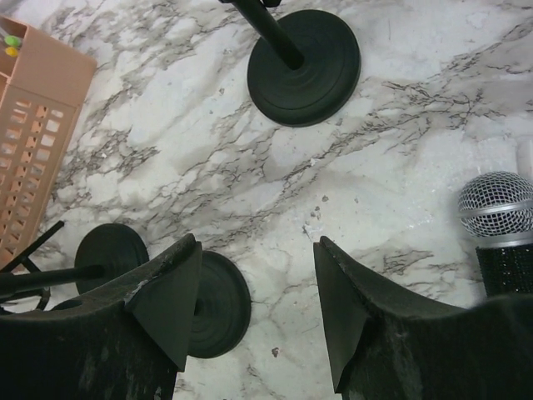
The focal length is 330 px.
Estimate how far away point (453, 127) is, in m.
0.268
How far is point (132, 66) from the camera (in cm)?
41.4
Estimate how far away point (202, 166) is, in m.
0.361
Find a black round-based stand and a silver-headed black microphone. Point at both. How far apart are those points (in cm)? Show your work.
Black round-based stand: pixel (221, 320), depth ≈ 32.3 cm
Silver-headed black microphone: pixel (496, 199), depth ≈ 21.2 cm
Gap in the image plane ≈ 23.0 cm
Depth gap = 32.3 - 21.2 = 11.1 cm
Distance = sqrt(gap in the image plane^2 + depth gap^2) = sqrt(23.0^2 + 11.1^2) = 25.5 cm
